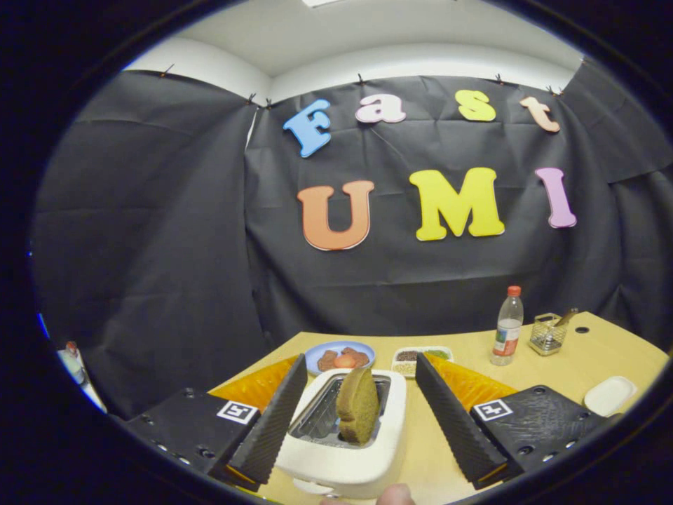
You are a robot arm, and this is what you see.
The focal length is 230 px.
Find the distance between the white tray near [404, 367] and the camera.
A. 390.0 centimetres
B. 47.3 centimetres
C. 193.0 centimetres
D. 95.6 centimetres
B
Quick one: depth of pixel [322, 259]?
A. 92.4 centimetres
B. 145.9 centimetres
A
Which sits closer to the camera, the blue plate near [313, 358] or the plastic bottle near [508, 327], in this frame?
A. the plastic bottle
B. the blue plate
A
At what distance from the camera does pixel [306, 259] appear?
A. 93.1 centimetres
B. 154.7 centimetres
A
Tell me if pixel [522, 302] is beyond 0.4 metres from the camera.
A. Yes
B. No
A
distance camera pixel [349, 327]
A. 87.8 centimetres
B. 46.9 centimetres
A
